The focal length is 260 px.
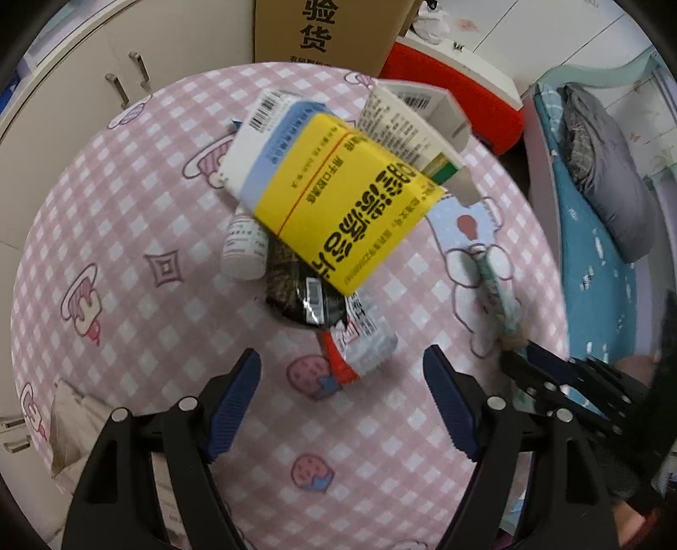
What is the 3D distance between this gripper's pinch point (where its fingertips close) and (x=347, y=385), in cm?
2.9

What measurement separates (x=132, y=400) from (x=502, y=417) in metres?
0.193

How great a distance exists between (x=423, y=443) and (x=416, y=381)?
0.047 meters

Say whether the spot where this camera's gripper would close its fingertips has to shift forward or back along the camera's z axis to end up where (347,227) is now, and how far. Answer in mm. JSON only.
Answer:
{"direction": "back", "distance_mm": 30}

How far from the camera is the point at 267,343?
13.8cm

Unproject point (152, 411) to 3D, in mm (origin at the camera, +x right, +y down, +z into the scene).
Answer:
(-117, 79, 115)

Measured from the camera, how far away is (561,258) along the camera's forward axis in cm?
63.3

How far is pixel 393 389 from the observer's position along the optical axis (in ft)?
0.487

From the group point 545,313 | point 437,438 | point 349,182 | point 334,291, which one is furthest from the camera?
point 545,313

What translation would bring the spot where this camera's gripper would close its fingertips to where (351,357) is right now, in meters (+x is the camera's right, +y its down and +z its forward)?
(0.006, 0.005, 0.005)

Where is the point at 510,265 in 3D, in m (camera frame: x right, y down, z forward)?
(0.141, -0.014, 0.183)

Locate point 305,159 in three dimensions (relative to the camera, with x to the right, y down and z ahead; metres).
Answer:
(-0.014, -0.050, 0.097)

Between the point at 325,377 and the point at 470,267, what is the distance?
0.415ft

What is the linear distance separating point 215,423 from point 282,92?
5.37 inches

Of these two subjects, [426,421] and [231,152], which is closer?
[231,152]

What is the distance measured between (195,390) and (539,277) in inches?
11.18

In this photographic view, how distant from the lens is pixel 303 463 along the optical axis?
130 millimetres

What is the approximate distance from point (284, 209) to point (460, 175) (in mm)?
81

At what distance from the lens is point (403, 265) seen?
0.162 m

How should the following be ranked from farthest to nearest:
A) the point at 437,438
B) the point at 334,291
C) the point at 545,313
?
the point at 545,313
the point at 437,438
the point at 334,291

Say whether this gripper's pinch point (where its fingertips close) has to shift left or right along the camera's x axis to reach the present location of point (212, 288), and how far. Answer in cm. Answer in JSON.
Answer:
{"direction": "left", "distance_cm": 7.3}

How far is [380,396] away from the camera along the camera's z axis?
146 mm

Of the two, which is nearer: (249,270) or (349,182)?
(349,182)

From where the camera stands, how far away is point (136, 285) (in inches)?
4.94

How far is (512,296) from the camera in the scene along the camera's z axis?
17.9 cm

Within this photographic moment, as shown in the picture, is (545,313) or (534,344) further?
(545,313)

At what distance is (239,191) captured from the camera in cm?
11.5
